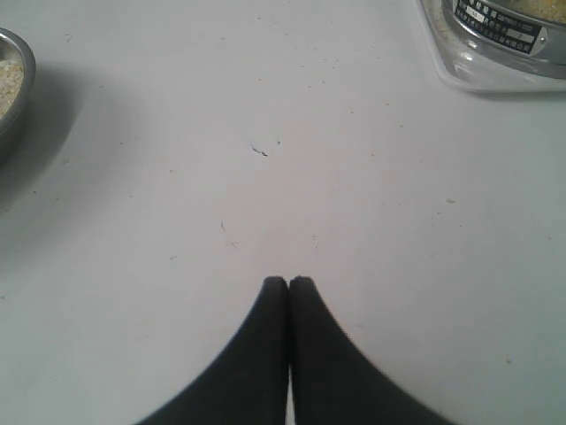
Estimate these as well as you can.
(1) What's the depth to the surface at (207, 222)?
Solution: 27.6 cm
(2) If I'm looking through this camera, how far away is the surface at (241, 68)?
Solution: 39.2 cm
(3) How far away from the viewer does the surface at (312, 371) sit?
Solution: 7.4 cm
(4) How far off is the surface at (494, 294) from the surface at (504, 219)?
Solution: 5.6 cm
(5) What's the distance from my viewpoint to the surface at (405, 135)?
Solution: 32.4 cm
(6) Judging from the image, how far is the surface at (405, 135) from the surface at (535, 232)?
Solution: 10.8 cm
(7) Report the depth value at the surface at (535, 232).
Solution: 26.3 cm
